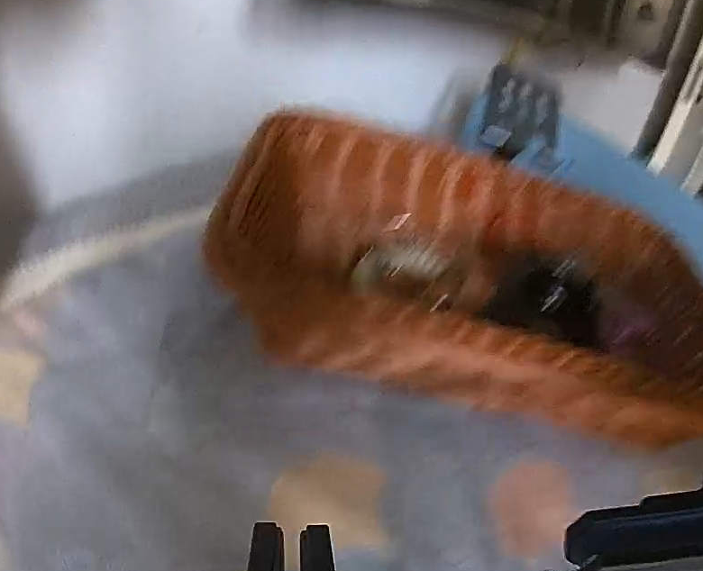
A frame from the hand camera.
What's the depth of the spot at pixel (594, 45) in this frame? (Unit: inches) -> 21.5 inches
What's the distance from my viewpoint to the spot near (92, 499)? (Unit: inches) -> 6.9 inches
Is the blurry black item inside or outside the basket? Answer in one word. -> Inside
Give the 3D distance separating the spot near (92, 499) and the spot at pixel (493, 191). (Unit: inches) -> 11.6 inches
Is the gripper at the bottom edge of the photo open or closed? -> Nearly closed, with a small gap
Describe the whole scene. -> A blurry view shows an orange-brown ribbed basket holding a few small items, including a dark one and a pale one. It sits on a grey surface patterned with yellowish and pinkish patches, with something blue behind it. Two dark gripper tips show at the bottom edge.
